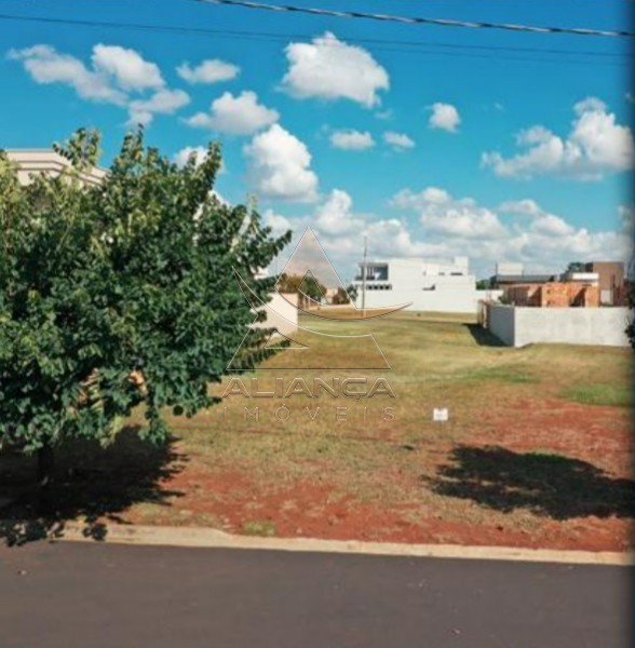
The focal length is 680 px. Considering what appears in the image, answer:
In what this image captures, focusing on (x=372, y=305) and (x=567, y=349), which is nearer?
(x=567, y=349)

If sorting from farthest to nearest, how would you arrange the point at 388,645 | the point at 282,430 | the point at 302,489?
the point at 282,430 → the point at 302,489 → the point at 388,645

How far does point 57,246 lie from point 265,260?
2.03m

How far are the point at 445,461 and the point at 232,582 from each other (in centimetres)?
448

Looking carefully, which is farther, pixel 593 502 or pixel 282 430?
pixel 282 430

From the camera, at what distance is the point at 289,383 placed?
16.2 meters

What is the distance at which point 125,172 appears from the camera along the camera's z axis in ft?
19.8

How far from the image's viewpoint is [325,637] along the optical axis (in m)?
4.18

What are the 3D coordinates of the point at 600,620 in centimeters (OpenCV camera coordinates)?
(182, 190, 438)

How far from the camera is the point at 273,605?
4.60 m

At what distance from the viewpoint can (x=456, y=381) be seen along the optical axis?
53.9 ft

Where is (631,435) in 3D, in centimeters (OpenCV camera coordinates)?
(477, 170, 1038)

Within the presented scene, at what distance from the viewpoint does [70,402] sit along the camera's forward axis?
18.0 ft

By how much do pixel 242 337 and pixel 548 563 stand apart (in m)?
3.27

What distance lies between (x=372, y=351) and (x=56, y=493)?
16396 mm

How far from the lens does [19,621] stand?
435cm

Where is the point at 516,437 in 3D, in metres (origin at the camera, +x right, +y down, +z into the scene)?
(3.06, 1.75, 10.46)

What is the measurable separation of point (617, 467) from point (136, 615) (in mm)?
6525

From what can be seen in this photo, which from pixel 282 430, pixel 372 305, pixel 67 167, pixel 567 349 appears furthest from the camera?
pixel 372 305

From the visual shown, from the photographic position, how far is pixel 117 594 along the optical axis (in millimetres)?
4754

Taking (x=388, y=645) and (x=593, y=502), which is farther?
(x=593, y=502)

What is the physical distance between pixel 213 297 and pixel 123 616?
266 centimetres

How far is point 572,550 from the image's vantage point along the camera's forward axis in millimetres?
5672
